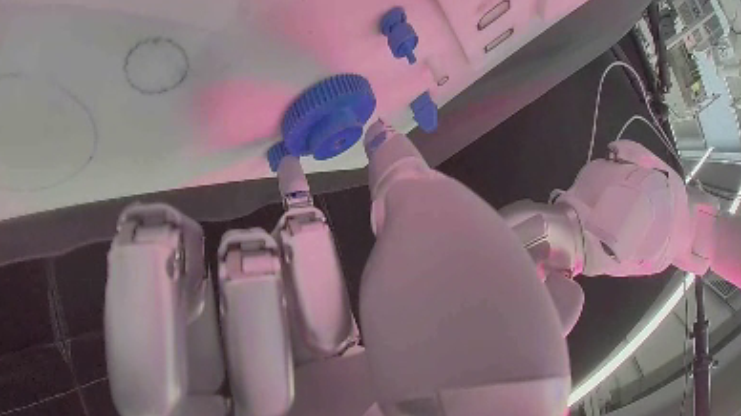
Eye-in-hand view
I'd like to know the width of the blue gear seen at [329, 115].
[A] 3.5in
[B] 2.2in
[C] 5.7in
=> [B] 2.2in
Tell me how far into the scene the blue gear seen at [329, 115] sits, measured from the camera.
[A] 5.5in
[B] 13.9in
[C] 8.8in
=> [A] 5.5in
